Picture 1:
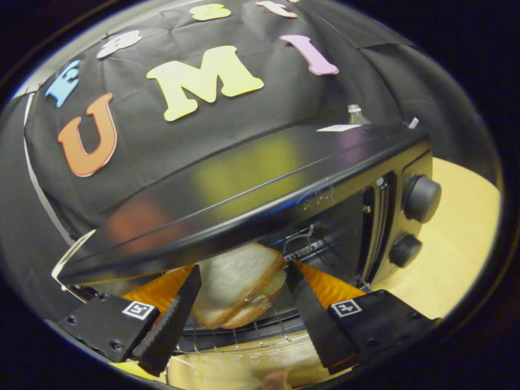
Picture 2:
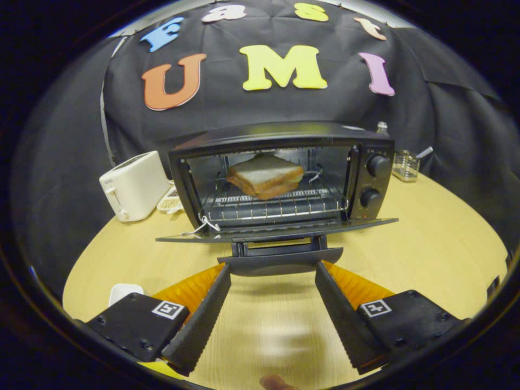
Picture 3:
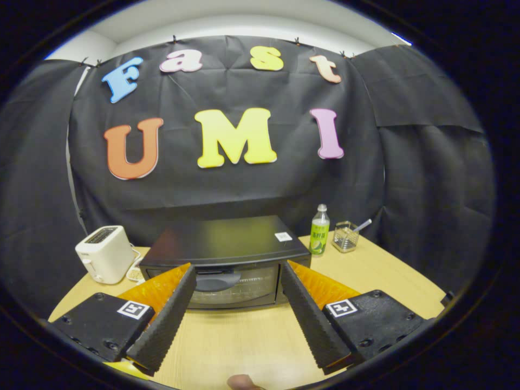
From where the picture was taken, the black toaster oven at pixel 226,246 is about 31.7cm away.
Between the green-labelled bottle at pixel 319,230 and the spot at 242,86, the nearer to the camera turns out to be the green-labelled bottle at pixel 319,230.
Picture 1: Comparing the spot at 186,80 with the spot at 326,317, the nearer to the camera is the spot at 326,317.
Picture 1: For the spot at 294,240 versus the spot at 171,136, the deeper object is the spot at 171,136.
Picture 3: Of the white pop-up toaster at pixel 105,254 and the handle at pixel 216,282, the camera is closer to the handle.
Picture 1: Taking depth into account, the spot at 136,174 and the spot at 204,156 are 22.1cm apart.
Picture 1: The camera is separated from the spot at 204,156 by 47.2cm.
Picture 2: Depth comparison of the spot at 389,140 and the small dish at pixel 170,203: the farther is the small dish at pixel 170,203.
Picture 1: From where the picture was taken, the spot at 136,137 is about 41.4cm away.
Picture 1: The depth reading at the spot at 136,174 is 43.5cm.
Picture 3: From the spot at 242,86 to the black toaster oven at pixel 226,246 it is 83.2cm.
